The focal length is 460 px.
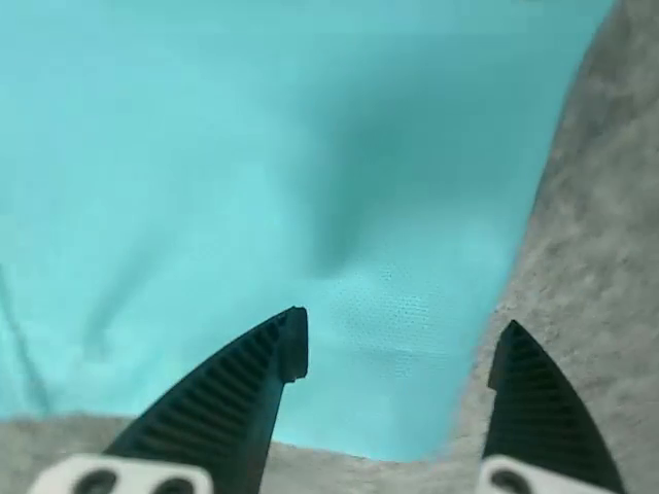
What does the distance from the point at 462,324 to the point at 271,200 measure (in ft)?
0.274

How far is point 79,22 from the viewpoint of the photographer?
126 mm

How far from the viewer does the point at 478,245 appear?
15.7 centimetres

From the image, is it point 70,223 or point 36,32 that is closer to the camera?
point 36,32

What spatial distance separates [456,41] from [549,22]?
0.083 feet

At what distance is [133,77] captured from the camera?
133 mm

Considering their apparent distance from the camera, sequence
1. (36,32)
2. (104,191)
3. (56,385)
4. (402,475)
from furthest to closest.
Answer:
(402,475)
(56,385)
(104,191)
(36,32)

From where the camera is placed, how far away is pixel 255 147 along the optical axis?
142 mm

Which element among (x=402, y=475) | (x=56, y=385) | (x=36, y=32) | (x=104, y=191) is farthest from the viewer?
(x=402, y=475)

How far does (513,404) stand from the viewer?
9.3 centimetres

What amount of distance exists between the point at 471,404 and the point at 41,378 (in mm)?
169

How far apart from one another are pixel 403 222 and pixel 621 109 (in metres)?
0.071

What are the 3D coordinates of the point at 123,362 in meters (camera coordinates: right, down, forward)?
(-0.082, 0.044, 0.177)

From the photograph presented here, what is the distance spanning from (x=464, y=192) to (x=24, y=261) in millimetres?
149

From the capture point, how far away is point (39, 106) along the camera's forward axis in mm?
135

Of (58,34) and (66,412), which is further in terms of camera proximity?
(66,412)

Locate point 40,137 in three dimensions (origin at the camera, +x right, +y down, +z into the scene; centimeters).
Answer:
(-8.9, -3.3, 13.9)

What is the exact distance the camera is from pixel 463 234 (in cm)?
15.5

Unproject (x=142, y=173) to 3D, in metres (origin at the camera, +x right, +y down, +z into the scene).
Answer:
(-0.061, -0.023, 0.145)

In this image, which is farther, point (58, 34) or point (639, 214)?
point (639, 214)

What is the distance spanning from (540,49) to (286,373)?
113 millimetres

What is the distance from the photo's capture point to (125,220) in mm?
152

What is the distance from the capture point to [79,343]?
0.172m
